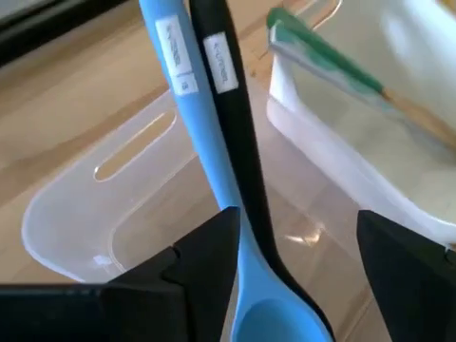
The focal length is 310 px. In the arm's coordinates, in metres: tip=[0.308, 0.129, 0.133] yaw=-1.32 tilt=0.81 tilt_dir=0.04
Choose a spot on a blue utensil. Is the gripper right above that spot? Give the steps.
Blue utensil: at (275, 316)
Spot straight below the gripper: (247, 274)
Gap right in the image ~ 0.008 m
Gap up in the image ~ -0.028 m
Image right, in the arm's axes = (cos(yaw), sin(yaw)) = (cos(-1.32), sin(-1.32)) = (0.248, -0.969)
Image up, in the arm's axes = (-sin(yaw), cos(yaw)) = (0.969, 0.248)
Move = gap right * image right + gap up * image up = 0.008 * (0.248, -0.969) + (-0.028) * (0.969, 0.248) = (-0.025, -0.015) m
New position = tip + move = (0.308, 0.129) + (-0.025, -0.015) = (0.283, 0.114) m
Distance to move = sqrt((-0.025)**2 + (-0.015)**2) = 0.029 m
Lined up (within 0.02 m)? 0.029 >= 0.02, so no
